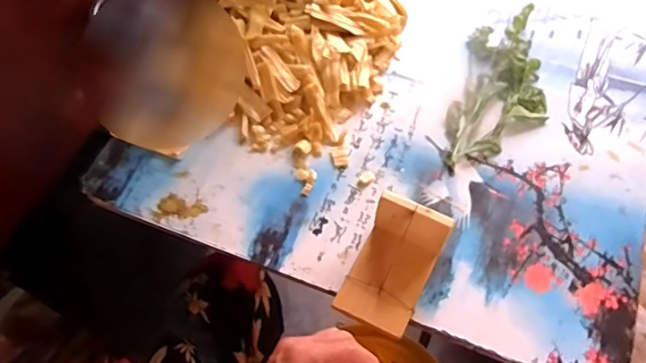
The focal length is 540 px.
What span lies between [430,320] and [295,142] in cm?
25.3

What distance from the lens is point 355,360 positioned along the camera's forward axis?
0.438 metres

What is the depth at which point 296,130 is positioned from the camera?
25.29 inches

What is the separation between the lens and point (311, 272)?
1.850 ft

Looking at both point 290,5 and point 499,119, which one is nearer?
point 499,119

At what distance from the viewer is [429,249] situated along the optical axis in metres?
0.537

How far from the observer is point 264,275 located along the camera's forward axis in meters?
0.679

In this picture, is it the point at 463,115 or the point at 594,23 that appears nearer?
the point at 463,115

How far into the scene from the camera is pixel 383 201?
1.781 feet

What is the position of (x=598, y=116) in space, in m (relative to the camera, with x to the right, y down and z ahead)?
(0.340, -0.080, 0.667)

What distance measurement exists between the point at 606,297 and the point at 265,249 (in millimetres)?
353

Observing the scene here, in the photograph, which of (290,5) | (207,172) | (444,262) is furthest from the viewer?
(290,5)

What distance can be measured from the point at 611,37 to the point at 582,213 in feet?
0.942

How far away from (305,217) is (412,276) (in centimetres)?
13.1

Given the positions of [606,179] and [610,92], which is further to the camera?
[610,92]

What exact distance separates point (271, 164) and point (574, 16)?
0.479 meters

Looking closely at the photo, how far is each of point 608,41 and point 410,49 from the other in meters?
0.269

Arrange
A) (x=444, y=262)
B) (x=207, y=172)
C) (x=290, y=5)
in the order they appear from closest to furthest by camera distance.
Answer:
(x=444, y=262) < (x=207, y=172) < (x=290, y=5)

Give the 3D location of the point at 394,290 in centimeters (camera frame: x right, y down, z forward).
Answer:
(7.1, 10.9, 54.0)

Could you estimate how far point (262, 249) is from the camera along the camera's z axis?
57.5cm

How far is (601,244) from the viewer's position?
57.7cm

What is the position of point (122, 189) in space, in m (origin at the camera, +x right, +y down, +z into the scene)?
(-0.230, 0.009, 0.619)

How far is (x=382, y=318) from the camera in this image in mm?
528
